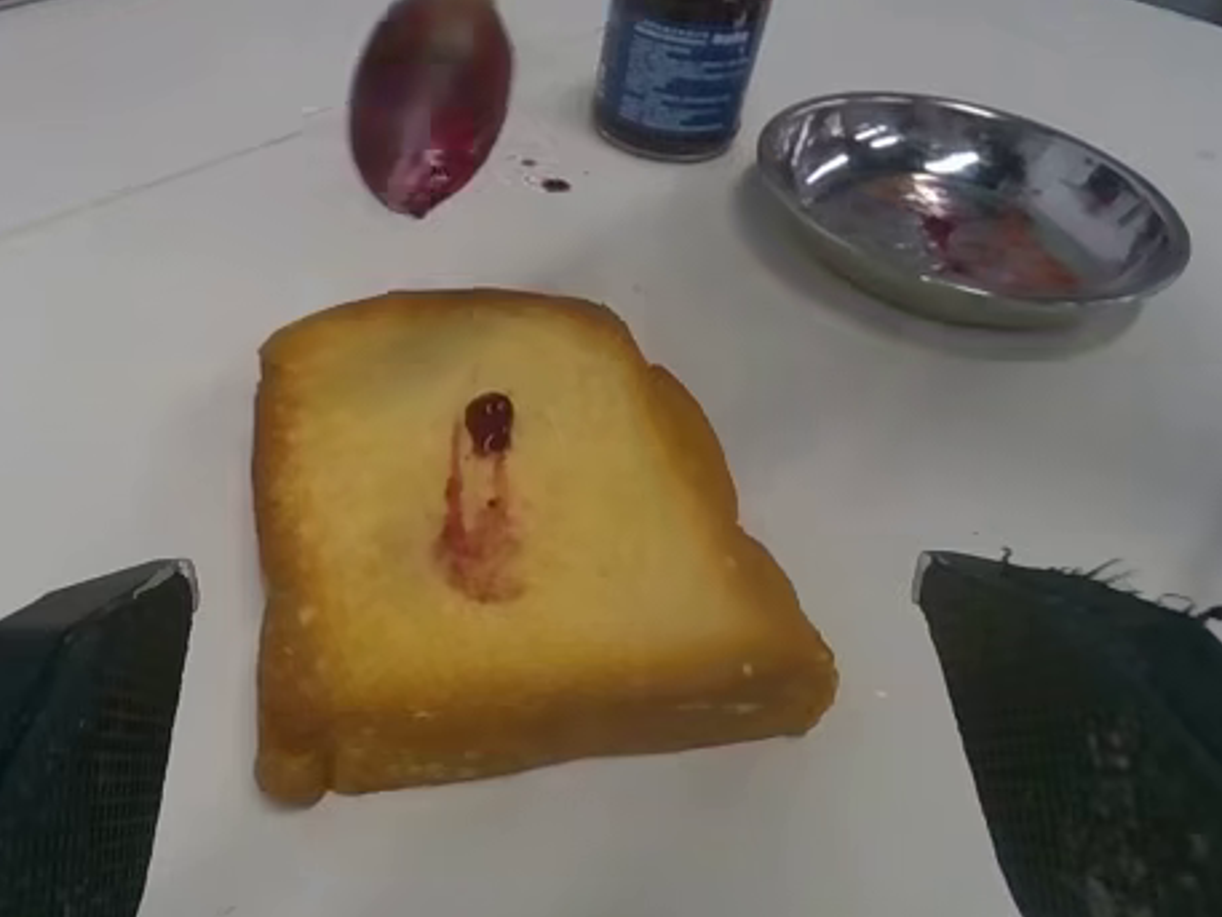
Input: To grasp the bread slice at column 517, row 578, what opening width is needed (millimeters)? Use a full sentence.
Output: The width of the bread slice at column 517, row 578 is 106 mm.
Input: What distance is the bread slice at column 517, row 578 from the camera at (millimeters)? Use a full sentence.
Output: From the lens, the bread slice at column 517, row 578 is about 222 mm away.
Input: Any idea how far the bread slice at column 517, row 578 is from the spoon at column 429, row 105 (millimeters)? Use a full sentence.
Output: Measured in 3D, the distance from the bread slice at column 517, row 578 to the spoon at column 429, row 105 is 95 mm.
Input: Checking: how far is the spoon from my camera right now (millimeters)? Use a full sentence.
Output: From the lens, the spoon is about 195 mm away.
